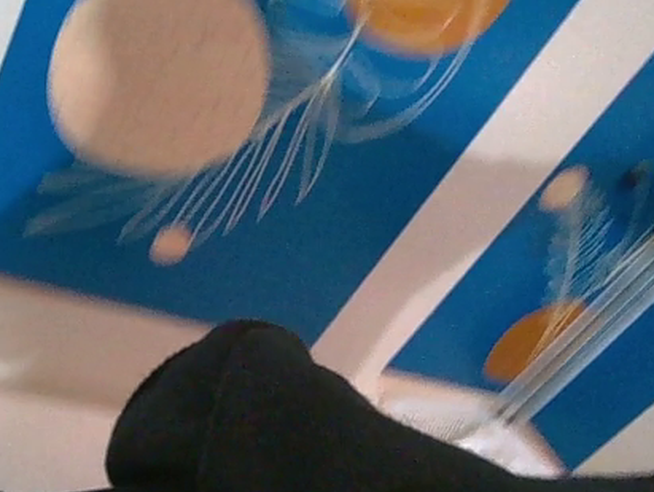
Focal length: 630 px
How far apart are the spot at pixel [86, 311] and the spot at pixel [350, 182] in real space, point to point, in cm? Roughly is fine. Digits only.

28

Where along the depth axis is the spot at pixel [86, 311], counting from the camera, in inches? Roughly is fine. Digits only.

23

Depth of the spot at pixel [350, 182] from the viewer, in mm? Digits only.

615

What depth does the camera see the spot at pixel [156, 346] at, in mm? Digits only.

644

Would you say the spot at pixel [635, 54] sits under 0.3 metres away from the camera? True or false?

False.

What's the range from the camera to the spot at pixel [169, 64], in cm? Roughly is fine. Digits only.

48

